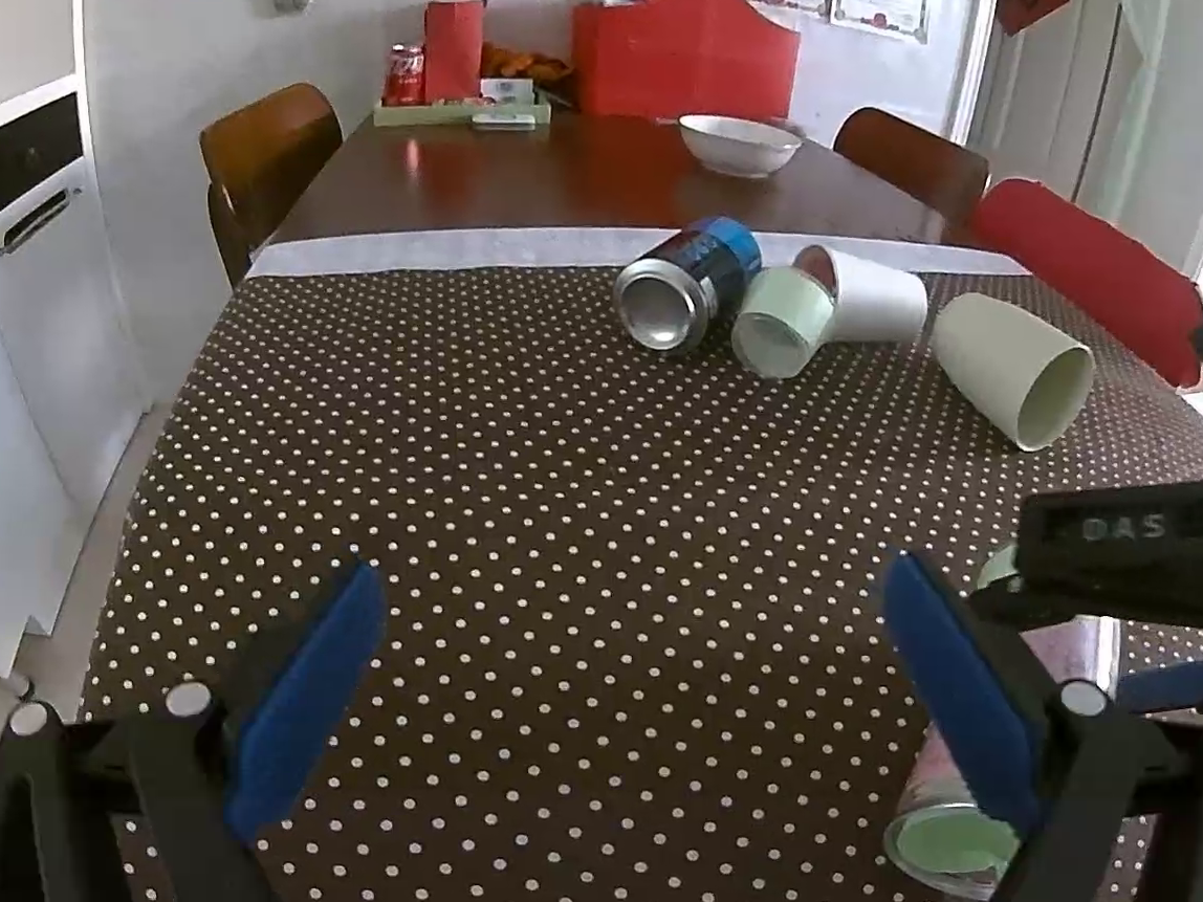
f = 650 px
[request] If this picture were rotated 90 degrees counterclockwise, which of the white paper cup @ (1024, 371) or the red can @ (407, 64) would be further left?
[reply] The red can.
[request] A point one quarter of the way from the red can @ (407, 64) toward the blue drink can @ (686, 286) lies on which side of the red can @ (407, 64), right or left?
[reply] Right.
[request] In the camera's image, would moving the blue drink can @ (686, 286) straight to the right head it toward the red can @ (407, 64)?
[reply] No.
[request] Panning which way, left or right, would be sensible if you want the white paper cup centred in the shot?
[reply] Right.
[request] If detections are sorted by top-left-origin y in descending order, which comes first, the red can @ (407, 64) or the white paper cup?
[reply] The white paper cup.
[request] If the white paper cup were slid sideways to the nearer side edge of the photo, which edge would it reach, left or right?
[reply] Right.
